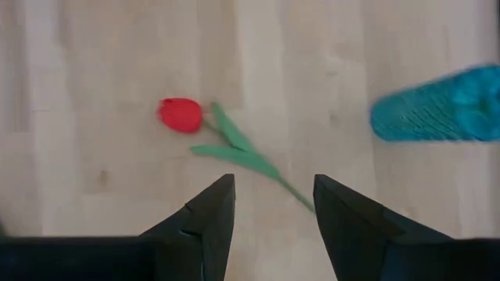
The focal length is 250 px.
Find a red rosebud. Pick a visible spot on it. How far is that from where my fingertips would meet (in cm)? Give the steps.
Where the fingertips would meet: at (274, 184), depth ≈ 10.9 cm
Red rosebud: at (180, 110), depth ≈ 25.3 cm
Forward = object depth − fingertip depth = 25.3 − 10.9 = 14.4 cm
Right of the fingertips ≈ -8.1 cm
Down from the fingertips ≈ -5.0 cm
Straight-line distance = √(forward² + right² + down²) = √(14.4² + (-8.1)² + (-5.0)²) = 17.3 cm
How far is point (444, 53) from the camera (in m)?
0.29
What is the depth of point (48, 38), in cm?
27.5
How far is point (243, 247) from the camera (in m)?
0.29
